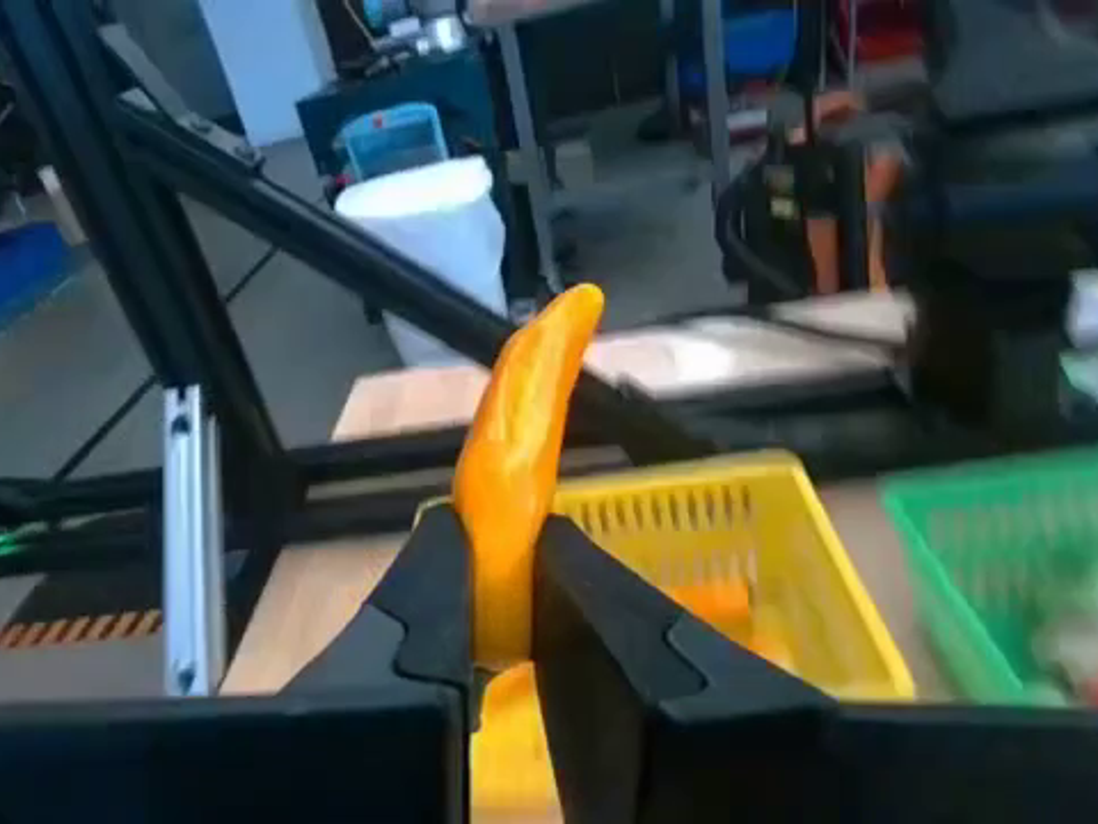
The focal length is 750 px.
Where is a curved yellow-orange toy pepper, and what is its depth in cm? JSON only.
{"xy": [506, 481], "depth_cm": 9.9}
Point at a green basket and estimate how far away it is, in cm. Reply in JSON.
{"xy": [1009, 525], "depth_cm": 25.7}
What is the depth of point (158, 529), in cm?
43.2
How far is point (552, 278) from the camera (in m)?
2.56
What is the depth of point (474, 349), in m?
0.33
